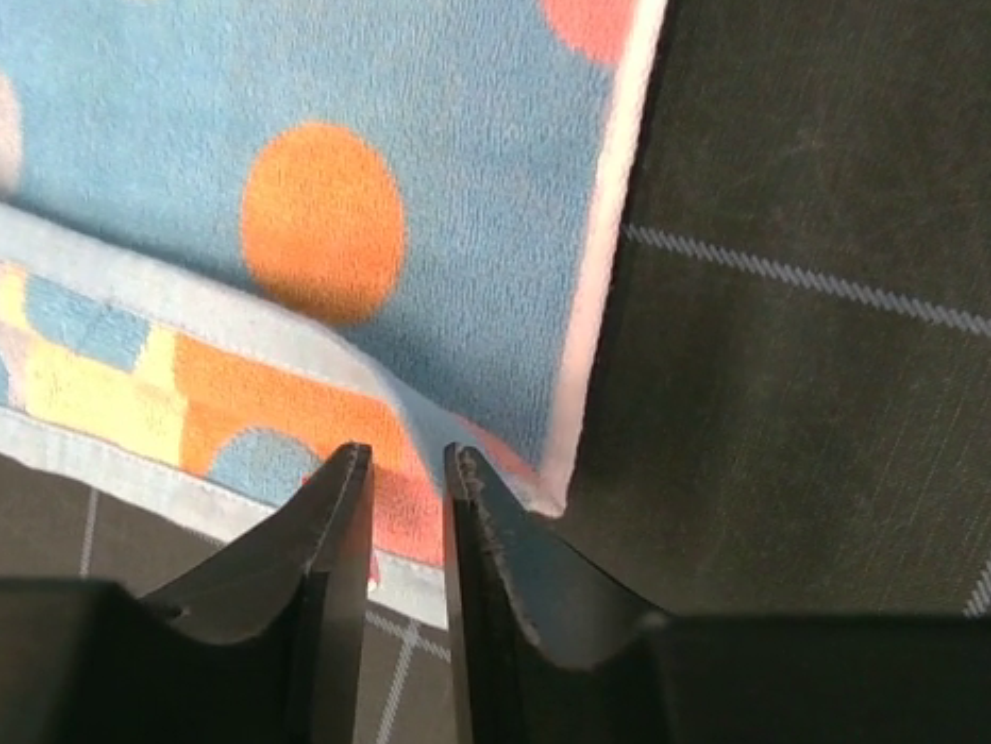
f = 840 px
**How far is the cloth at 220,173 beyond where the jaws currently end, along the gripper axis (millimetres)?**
83 millimetres

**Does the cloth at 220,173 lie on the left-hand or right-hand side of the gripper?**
left

